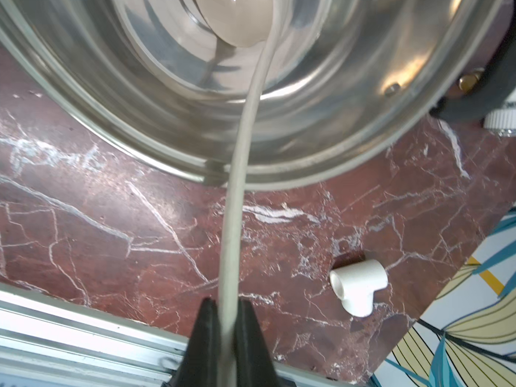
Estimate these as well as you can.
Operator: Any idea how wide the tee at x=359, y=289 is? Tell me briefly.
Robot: Close to 67 millimetres.
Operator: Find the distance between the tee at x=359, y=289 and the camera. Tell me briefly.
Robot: I'd say 312 millimetres.
